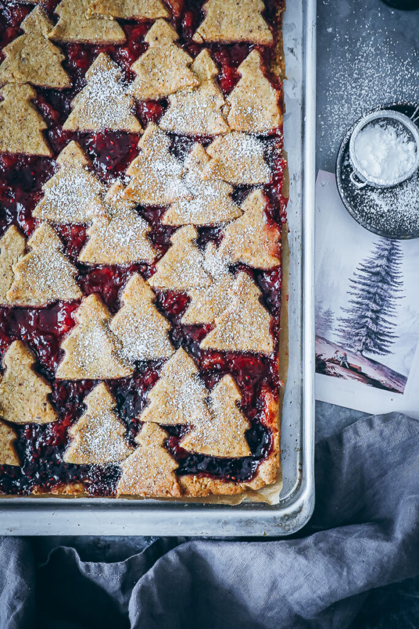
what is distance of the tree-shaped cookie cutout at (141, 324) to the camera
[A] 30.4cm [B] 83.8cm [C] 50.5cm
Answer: [C] 50.5cm
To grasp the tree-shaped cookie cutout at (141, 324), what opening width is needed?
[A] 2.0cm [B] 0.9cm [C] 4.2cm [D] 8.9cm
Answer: [C] 4.2cm
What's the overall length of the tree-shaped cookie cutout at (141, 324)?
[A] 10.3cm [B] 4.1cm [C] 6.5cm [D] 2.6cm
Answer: [C] 6.5cm
